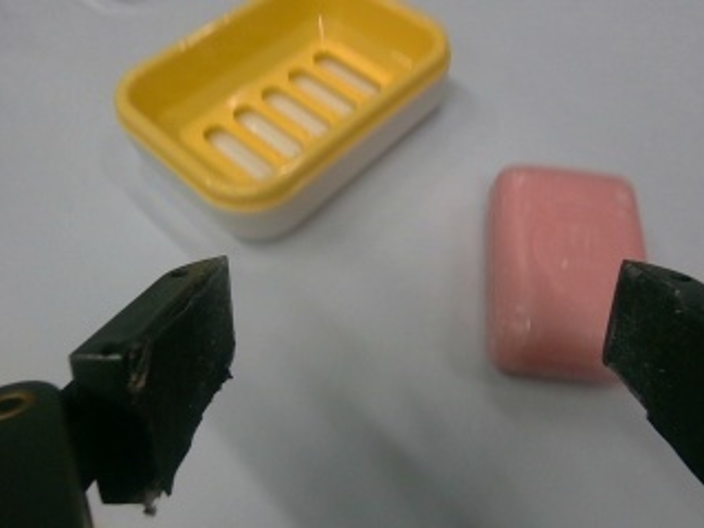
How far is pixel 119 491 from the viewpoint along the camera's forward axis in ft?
0.219

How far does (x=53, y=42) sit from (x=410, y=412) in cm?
27.3

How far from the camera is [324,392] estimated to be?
0.170 m

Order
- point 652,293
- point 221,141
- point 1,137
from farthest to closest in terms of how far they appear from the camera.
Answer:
point 1,137 → point 221,141 → point 652,293

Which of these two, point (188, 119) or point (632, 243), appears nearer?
point (632, 243)

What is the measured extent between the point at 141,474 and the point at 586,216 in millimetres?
159

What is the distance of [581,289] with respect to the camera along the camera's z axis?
154 mm

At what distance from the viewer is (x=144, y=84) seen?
20.2 centimetres

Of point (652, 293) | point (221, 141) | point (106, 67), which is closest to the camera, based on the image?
point (652, 293)

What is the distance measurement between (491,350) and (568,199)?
0.063m

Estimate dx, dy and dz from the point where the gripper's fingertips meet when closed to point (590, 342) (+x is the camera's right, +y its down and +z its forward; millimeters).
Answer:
(61, 18, 34)

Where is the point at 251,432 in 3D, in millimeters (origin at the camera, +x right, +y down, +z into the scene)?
(-34, 57, 164)

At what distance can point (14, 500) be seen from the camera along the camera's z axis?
4.8cm

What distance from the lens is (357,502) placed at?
6.01 inches

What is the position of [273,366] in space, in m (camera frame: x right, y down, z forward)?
(-0.028, 0.037, 0.175)

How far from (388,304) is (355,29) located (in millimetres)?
143

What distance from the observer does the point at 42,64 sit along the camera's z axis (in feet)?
0.850

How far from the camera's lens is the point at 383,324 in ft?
0.597

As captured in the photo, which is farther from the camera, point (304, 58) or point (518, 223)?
point (304, 58)

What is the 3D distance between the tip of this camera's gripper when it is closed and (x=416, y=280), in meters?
0.080

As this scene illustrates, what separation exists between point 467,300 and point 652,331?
0.107 meters

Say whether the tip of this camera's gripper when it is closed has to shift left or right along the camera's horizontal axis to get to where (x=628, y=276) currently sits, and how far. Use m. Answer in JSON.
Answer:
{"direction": "right", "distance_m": 0.037}

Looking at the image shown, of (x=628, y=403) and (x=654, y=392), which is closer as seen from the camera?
(x=654, y=392)

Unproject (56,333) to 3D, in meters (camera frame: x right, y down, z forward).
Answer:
(-0.111, 0.026, 0.184)

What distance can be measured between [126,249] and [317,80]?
0.384 feet

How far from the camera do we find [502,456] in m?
0.158

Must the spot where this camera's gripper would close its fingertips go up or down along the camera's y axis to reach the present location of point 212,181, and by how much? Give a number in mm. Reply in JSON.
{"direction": "up", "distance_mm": 36}
